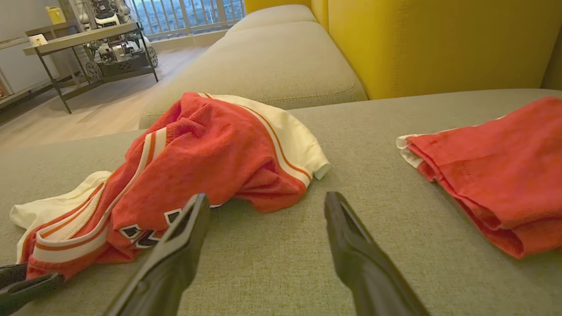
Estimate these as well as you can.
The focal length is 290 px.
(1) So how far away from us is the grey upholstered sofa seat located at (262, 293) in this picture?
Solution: ~19 cm
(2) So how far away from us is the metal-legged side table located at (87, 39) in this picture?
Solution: ~183 cm
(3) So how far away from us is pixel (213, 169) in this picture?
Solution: ~21 cm
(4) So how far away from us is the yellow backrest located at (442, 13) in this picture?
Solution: ~51 cm
